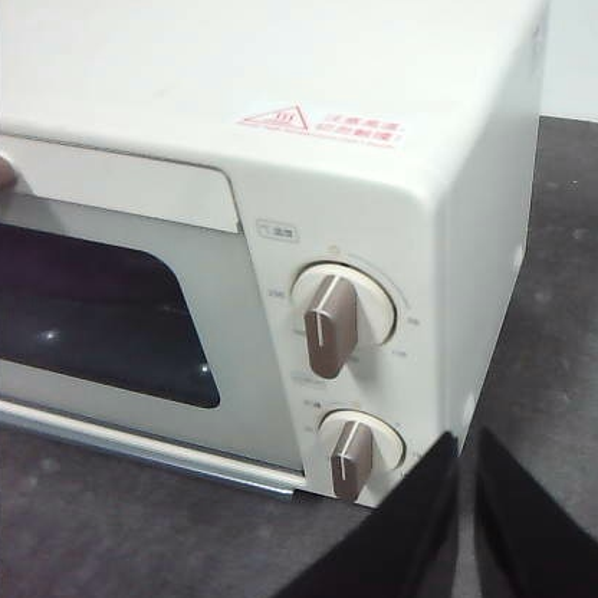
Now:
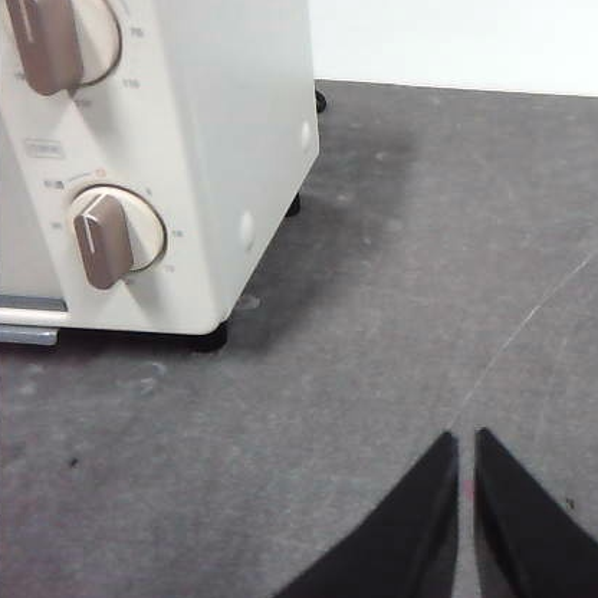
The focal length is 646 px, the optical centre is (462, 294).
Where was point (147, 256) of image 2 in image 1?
[386, 466]
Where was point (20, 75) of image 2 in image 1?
[297, 332]
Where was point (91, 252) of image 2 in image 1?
[342, 478]
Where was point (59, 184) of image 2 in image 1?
[317, 405]
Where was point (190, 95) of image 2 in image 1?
[448, 352]
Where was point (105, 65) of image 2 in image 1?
[378, 340]
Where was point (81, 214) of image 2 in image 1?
[339, 452]
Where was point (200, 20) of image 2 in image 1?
[464, 273]
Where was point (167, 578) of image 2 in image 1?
out of view
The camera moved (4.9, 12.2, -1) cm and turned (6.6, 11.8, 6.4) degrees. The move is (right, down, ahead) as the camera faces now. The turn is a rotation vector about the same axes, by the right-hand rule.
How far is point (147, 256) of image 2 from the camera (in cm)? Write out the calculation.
Match in image 1: (386, 466)
Lens distortion: small
With the camera's turn undone = (386, 466) rotated by (-6.6, -11.8, -6.4) degrees = (266, 575)
Disparity in y = 575 − 256 = 319 px
Pixels from centre = 575 − 294 = 281 px
Depth = (focal length × move down − pixels from centre × move ahead) ÷ disparity = (646 × 12.2 − 281 × (-1)) ÷ 319 = (7881.2 − (-281)) ÷ 319 = 8162.2 ÷ 319 = 25.6 cm
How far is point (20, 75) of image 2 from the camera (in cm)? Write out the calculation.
Match in image 1: (297, 332)
Lens distortion: small
With the camera's turn undone = (297, 332) rotated by (-6.6, -11.8, -6.4) degrees = (152, 442)
Disparity in y = 442 − 75 = 367 px
Pixels from centre = 442 − 294 = 148 px
Depth = (focal length × move down − pixels from centre × move ahead) ÷ disparity = (646 × 12.2 − 148 × (-1)) ÷ 367 = (7881.2 − (-148)) ÷ 367 = 8029.2 ÷ 367 = 21.9 cm
